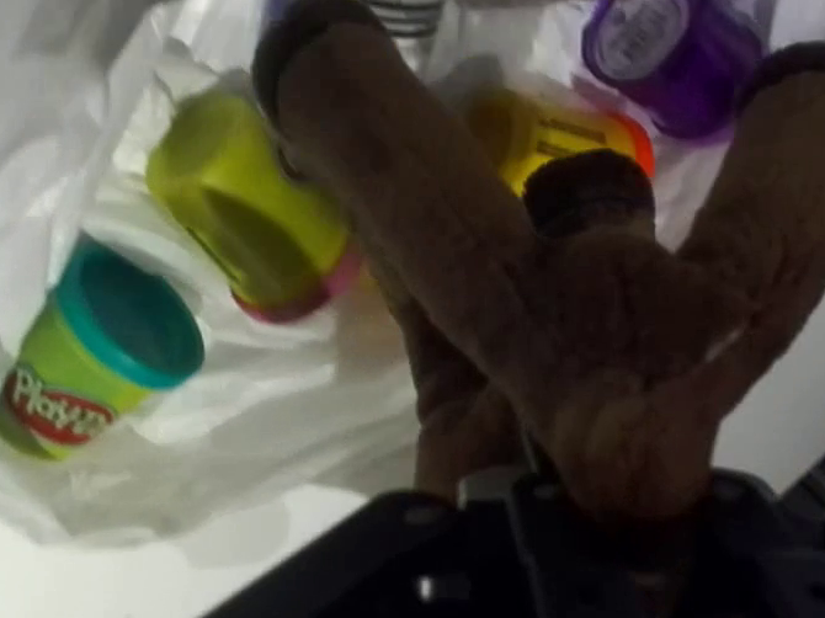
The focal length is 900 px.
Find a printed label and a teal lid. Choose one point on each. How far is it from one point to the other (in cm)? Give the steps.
Printed label: at (645, 21), depth ≈ 31.0 cm
Teal lid: at (126, 314), depth ≈ 26.8 cm
Gap in the image plane ≈ 19.3 cm
Depth gap = 31.0 - 26.8 = 4.2 cm
Distance = √(gap in the image plane² + depth gap²) = √(19.3² + 4.2²) = 19.8 cm
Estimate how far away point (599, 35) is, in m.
0.313
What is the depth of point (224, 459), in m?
0.326
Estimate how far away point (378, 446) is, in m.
0.332
